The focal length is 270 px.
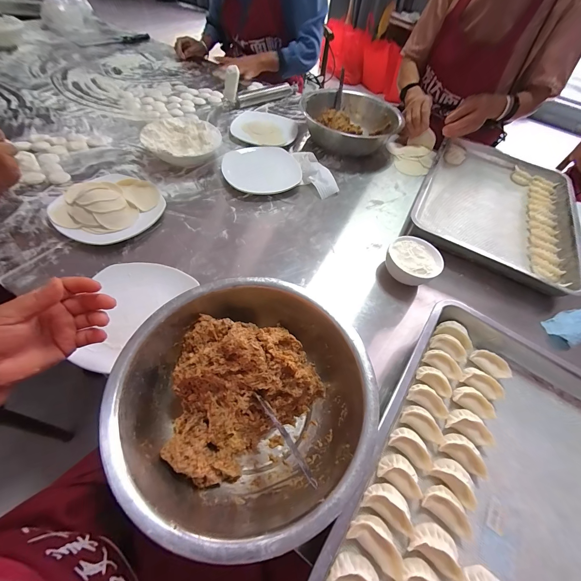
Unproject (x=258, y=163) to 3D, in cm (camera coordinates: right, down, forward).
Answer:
(-7.3, -28.7, 61.7)

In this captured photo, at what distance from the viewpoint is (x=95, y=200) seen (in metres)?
0.475

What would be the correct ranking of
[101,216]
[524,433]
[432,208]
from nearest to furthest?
[524,433]
[101,216]
[432,208]

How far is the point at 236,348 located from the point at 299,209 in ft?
1.331

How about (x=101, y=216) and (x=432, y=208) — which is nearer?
(x=101, y=216)

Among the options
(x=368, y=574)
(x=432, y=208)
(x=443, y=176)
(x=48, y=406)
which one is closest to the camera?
(x=368, y=574)

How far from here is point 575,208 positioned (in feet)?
2.147

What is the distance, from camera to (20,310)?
0.819 feet

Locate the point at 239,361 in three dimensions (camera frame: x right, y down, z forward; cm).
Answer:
(-5.7, 8.0, 30.6)

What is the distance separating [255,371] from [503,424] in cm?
36.0

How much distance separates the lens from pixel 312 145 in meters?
0.762

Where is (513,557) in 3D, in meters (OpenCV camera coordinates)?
(0.244, 0.292, 0.298)

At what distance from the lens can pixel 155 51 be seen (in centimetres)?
94.9

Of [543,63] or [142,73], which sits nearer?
[543,63]

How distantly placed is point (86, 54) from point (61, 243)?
0.787 metres

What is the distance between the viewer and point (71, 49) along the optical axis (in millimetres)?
831

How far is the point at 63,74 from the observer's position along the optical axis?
2.395 ft

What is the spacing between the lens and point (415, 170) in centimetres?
73.1

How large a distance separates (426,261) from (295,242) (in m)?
0.244

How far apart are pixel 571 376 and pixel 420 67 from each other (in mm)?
928

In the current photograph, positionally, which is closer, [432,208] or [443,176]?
[432,208]

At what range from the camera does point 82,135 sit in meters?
0.620

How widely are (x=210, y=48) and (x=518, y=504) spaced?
1.464 metres
